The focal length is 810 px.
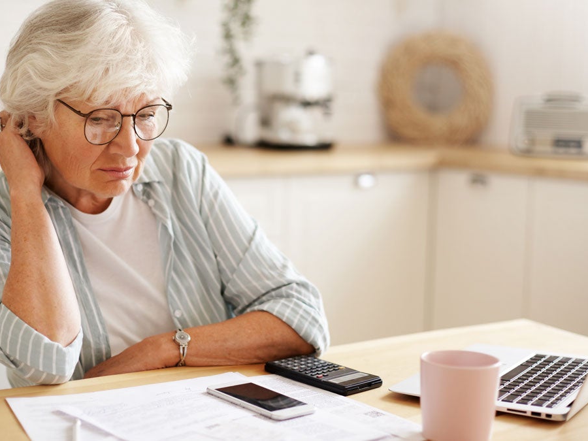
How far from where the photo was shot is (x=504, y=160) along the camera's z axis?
3014mm

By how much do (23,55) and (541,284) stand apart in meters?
2.08

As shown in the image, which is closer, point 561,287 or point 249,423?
point 249,423

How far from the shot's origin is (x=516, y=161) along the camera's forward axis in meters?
2.98

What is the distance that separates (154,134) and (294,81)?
1.80 m

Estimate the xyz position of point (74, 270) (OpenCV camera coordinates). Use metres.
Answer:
(-0.39, 0.09, 1.43)

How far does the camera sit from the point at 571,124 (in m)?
3.01

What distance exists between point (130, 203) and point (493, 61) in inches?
102

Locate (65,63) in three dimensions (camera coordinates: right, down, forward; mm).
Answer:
(-366, -253, 1285)

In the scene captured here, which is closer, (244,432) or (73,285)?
(244,432)

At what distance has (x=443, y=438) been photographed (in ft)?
2.94

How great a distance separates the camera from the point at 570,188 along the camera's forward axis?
8.92 ft

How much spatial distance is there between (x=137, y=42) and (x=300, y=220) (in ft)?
5.23

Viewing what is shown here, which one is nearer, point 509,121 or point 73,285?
point 73,285

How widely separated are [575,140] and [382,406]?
87.9 inches

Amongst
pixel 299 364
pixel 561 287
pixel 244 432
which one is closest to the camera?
pixel 244 432

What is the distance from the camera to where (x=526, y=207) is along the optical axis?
2.88 metres

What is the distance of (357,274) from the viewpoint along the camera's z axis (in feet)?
10.1

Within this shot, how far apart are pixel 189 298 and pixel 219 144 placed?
1.94 m

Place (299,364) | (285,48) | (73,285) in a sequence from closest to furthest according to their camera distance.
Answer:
1. (299,364)
2. (73,285)
3. (285,48)

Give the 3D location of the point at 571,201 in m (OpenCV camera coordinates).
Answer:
(0.92, -0.06, 2.72)

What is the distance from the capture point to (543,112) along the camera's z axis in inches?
121

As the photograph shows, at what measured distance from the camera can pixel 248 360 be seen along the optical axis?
50.0 inches
